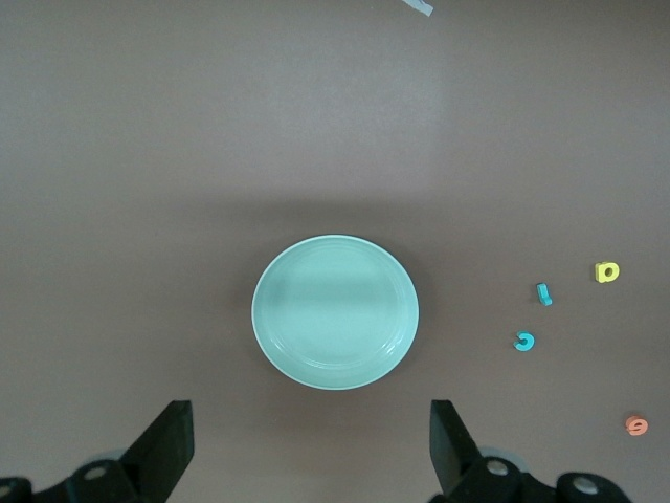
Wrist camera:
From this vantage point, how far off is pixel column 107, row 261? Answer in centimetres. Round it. 49 centimetres
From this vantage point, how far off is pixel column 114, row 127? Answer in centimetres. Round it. 45 centimetres
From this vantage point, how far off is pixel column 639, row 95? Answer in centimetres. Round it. 44 centimetres
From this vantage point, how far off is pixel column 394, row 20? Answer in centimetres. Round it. 42 centimetres
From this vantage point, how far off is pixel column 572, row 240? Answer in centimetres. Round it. 48 centimetres
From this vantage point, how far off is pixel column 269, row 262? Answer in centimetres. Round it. 49 centimetres
